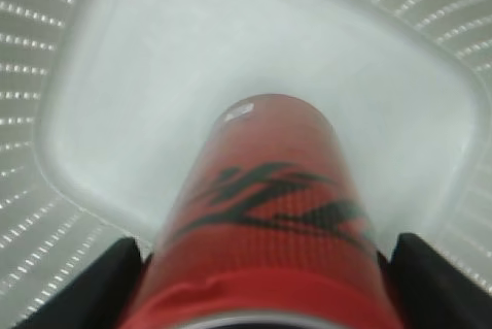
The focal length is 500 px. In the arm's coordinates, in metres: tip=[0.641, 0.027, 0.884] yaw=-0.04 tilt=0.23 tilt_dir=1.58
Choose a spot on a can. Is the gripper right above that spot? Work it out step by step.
Can: at (277, 211)
Where the gripper would land: (268, 278)
Gap right in the image ≈ 0.002 m
Gap up in the image ≈ 0.024 m
Image right, in the arm's axes = (cos(yaw), sin(yaw)) = (cos(-0.04), sin(-0.04)) = (0.999, -0.040)
Image up, in the arm's axes = (-sin(yaw), cos(yaw)) = (0.040, 0.999)
Move = gap right * image right + gap up * image up = 0.002 * (0.999, -0.040) + 0.024 * (0.040, 0.999) = (0.003, 0.024) m
New position = tip + move = (0.641, 0.027) + (0.003, 0.024) = (0.644, 0.051) m
Distance to move = sqrt(0.003^2 + 0.024^2) = 0.024 m
Lined up (within 0.02 m)? 0.024 >= 0.02, so no
